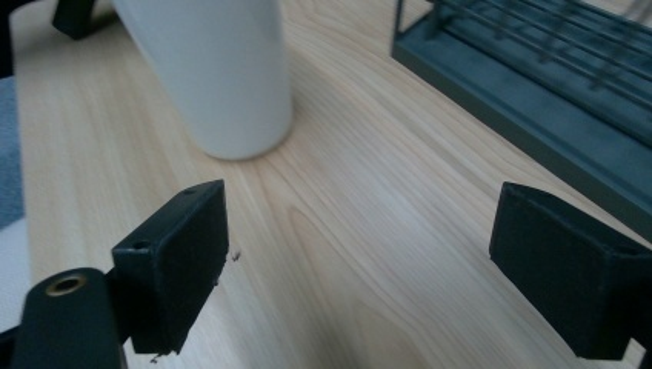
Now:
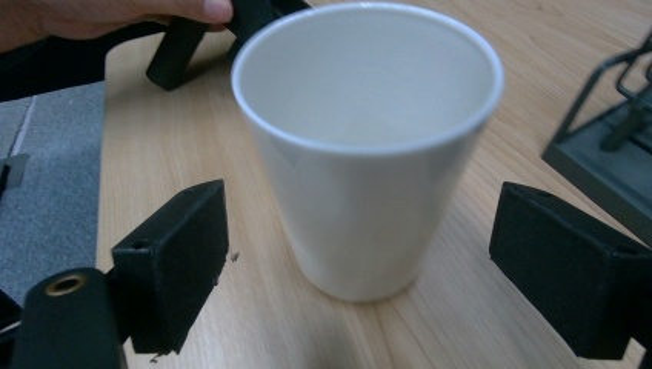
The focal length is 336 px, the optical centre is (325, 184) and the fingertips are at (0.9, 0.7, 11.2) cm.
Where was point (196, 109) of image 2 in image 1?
[106, 53]
